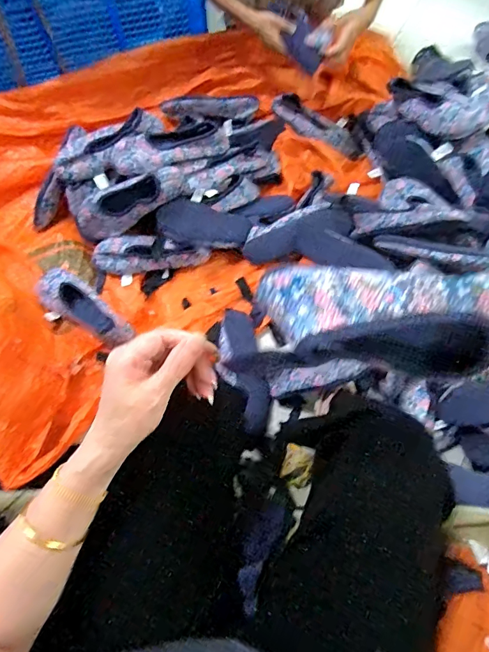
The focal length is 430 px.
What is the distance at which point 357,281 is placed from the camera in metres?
0.297

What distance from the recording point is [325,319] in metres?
0.291

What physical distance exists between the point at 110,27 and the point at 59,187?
0.499 meters

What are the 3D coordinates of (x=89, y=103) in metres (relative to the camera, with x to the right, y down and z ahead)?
(-0.430, -0.617, 1.181)

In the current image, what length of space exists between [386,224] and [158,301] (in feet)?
1.701

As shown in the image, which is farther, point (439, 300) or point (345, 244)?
point (345, 244)

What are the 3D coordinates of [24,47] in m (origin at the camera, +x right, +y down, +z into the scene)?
(-0.540, -0.685, 1.049)

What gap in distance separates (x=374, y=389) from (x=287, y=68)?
0.918 metres

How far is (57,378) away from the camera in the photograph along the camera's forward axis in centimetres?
82.7

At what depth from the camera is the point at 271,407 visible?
88.3cm

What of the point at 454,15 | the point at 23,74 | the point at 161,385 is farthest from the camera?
the point at 454,15

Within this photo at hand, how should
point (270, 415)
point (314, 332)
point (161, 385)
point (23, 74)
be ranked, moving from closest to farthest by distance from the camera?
point (314, 332) < point (161, 385) < point (270, 415) < point (23, 74)

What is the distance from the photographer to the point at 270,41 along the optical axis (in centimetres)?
96.1

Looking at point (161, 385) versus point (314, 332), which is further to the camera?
point (161, 385)

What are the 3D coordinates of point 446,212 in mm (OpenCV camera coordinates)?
(377, -212, 798)

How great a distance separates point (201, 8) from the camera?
114.5 cm

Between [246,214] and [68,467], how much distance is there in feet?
2.530

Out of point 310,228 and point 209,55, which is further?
point 209,55

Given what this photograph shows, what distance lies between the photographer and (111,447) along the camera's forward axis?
34.3 centimetres

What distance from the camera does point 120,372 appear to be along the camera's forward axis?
1.091 feet

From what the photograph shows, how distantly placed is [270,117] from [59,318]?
29.78 inches

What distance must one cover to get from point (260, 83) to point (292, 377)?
85.4cm

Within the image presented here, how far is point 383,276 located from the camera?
298mm
